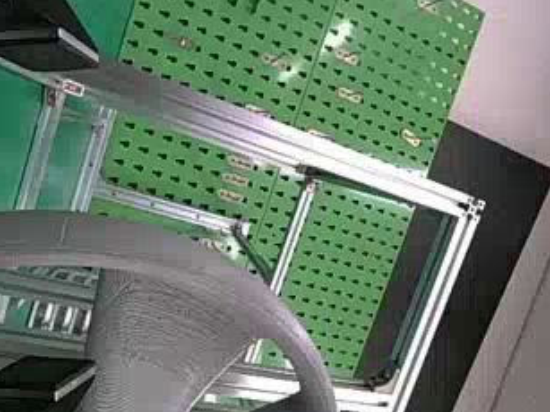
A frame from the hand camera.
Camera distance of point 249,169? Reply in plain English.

1130 mm or so.

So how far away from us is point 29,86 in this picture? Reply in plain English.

I'd estimate 525 mm.

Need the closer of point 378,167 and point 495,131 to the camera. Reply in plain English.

It looks like point 378,167 is nearer.

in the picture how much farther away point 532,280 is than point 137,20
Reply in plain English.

By about 659 mm.

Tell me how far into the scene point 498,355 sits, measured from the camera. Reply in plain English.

The camera is 1663 mm from point 498,355.

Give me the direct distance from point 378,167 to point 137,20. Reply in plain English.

~919 mm

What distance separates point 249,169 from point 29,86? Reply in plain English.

It's about 660 mm.

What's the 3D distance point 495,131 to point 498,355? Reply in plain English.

~978 mm

